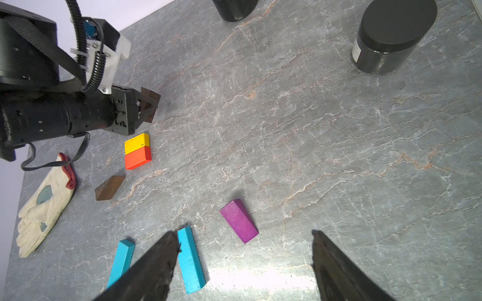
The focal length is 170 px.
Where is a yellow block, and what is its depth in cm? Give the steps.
Position in the image: (136, 142)
Opposite edges: (124, 147), (149, 138)
Span in pixels = sqrt((149 - 124)**2 + (147 - 138)**2) = 27 px
Actual span ~ 6.2 cm
Distance from the camera = focal length * actual span / span in pixels = 170 * 6.2 / 27 = 39.0 cm
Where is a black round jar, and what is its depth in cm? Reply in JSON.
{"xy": [391, 36], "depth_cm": 19.7}
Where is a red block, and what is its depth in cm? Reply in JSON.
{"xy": [138, 158], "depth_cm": 36.0}
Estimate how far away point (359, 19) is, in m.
0.268
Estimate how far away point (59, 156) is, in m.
0.467
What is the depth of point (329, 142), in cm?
25.2
